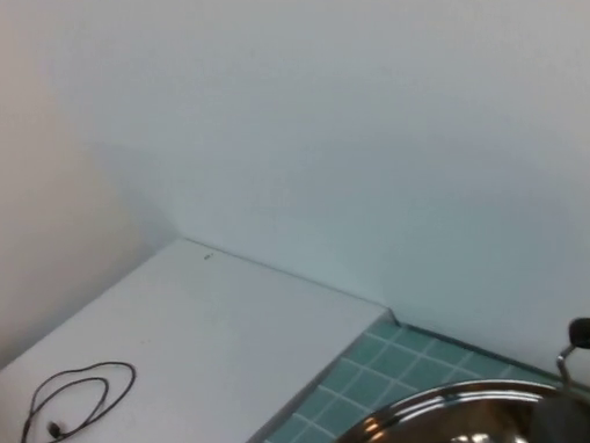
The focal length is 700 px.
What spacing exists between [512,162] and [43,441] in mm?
729

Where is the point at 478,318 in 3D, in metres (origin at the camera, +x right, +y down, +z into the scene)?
(0.176, 0.093, 0.668)

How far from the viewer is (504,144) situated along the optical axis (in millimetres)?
498

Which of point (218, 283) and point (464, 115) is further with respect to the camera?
point (218, 283)

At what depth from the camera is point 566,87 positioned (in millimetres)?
424

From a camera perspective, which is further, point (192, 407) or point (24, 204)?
point (24, 204)

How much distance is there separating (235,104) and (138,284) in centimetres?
55.6

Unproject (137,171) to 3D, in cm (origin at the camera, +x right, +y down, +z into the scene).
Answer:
(-26.5, -8.4, 120.1)

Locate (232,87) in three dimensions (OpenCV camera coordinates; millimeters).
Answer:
(-67, -143, 765)

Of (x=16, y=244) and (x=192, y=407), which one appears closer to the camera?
(x=192, y=407)

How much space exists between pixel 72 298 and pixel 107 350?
0.325 m

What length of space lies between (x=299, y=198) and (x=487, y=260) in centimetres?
27.0

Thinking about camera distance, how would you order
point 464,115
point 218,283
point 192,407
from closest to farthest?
point 464,115 → point 192,407 → point 218,283

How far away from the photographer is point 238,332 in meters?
0.946

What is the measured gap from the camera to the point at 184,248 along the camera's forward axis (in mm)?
1284

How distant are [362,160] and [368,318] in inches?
9.84

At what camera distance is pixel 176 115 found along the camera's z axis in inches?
36.74

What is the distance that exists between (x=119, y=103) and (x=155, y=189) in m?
0.179

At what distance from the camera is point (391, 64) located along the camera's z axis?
54.1cm

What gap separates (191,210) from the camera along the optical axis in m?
1.126

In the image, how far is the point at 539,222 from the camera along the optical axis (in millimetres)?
518

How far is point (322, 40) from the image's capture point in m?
0.590

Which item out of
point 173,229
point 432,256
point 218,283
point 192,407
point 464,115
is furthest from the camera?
point 173,229
